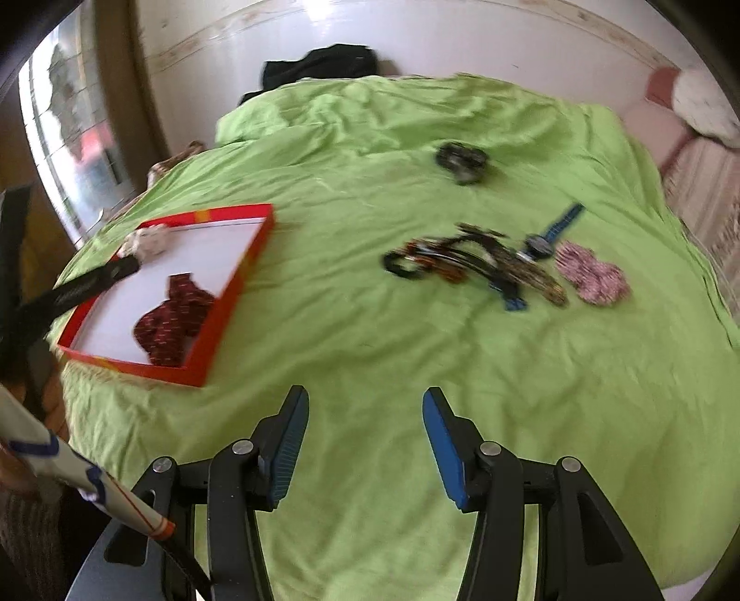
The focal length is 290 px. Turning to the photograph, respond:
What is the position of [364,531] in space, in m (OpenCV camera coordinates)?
(0.000, 0.128, 0.137)

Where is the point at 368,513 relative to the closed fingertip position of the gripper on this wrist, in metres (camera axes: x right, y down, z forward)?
(0.001, 0.082, 0.015)

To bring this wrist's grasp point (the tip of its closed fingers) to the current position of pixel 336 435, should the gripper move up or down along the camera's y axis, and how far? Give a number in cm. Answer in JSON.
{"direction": "down", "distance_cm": 4.1}

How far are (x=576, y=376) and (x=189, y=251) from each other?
470 mm

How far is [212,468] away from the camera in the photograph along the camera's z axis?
0.205 ft

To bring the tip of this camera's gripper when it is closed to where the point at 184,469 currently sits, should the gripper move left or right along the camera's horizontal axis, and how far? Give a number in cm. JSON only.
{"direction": "left", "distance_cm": 5.5}

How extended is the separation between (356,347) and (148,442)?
0.196 m

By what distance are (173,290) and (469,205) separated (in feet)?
1.281

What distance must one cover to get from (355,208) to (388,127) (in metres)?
0.267

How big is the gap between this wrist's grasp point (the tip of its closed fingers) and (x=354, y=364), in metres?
0.088

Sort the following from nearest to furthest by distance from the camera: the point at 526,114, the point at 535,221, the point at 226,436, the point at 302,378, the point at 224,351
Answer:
the point at 226,436 → the point at 302,378 → the point at 224,351 → the point at 535,221 → the point at 526,114

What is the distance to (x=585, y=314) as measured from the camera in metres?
0.235

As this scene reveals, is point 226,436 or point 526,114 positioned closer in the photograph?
point 226,436

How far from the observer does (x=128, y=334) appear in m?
0.240

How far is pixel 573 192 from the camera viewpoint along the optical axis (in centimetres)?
38.1

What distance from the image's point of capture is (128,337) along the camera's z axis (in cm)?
23.8

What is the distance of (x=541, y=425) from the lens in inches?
6.54

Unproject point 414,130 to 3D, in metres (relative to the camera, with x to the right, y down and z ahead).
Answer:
(0.099, -0.378, 0.471)

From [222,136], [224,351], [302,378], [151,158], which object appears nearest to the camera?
[302,378]

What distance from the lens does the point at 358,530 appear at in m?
0.138

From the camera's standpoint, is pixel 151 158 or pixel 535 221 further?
pixel 151 158

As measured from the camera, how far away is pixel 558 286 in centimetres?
25.8

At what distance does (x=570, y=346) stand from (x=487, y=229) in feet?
0.616

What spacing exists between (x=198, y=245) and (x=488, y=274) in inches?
14.39

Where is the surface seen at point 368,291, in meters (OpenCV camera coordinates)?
(0.003, -0.027, 0.272)

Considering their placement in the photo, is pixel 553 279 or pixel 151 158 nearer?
pixel 553 279

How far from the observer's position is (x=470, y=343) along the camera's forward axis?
227mm
